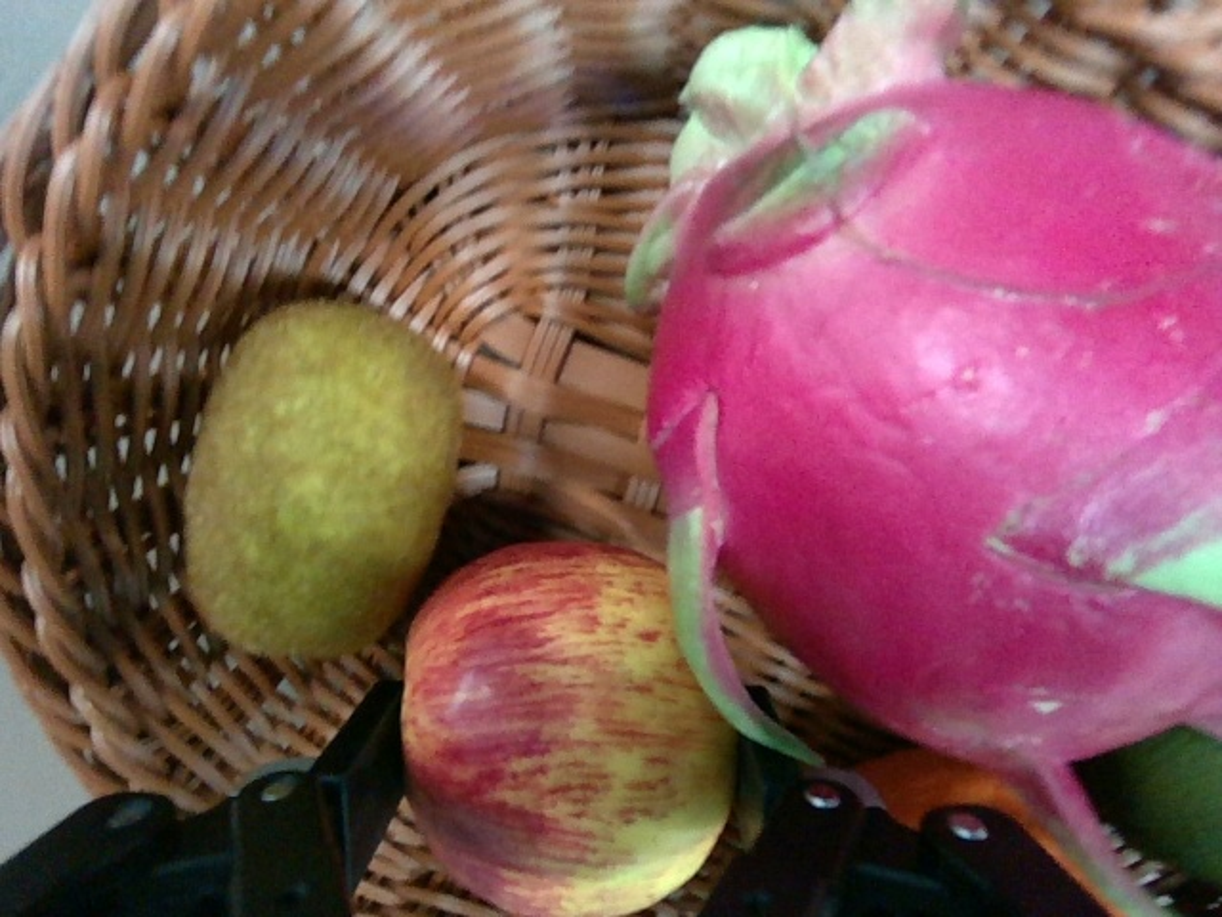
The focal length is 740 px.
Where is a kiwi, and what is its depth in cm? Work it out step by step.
Position in the image: (316, 480)
Endpoints: (262, 655), (376, 312)
Apparent size = sqrt((376 - 262)**2 + (655 - 312)**2) = 361 px
True size ~ 6.5 cm
Depth = focal length * true size / apparent size = 740 * 6.5 / 361 = 13.3 cm
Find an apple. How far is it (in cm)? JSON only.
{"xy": [566, 698], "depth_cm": 12.2}
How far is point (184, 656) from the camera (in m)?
0.151
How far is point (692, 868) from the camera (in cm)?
12.8
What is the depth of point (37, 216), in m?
0.112
